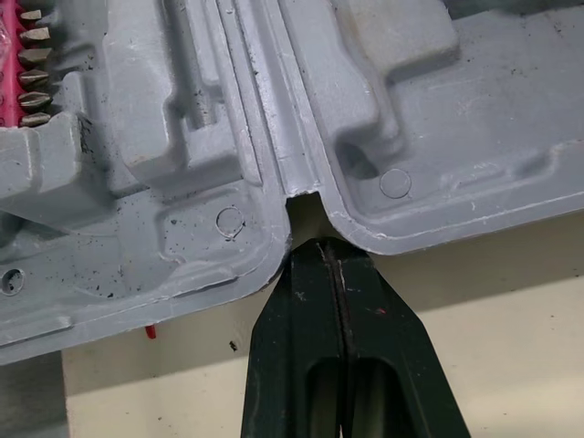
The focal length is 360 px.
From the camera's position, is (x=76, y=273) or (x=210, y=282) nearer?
(x=210, y=282)

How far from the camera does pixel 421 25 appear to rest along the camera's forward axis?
100 millimetres

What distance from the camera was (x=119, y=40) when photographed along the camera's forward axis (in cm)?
10.4

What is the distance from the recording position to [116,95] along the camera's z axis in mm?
100

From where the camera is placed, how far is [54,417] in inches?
3.97

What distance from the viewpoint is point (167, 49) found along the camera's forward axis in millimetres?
101

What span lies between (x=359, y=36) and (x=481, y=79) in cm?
3.6

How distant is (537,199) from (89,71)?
5.11 inches

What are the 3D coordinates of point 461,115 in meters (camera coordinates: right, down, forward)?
(0.046, -0.028, 0.097)

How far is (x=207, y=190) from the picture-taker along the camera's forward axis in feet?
0.332

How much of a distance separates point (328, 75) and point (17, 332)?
0.327 ft

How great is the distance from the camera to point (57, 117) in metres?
0.103

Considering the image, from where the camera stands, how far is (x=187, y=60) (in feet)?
0.335

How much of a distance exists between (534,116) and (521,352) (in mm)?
62

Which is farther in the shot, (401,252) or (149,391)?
(149,391)

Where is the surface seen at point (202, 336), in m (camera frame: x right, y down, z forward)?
(-0.025, 0.033, 0.099)

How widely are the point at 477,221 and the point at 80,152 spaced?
0.342 ft

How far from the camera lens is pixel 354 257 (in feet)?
0.264

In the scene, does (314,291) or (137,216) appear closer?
(314,291)

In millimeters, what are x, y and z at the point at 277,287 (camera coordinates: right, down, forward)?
(-3, 15, 76)

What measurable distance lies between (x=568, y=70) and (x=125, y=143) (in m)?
0.123
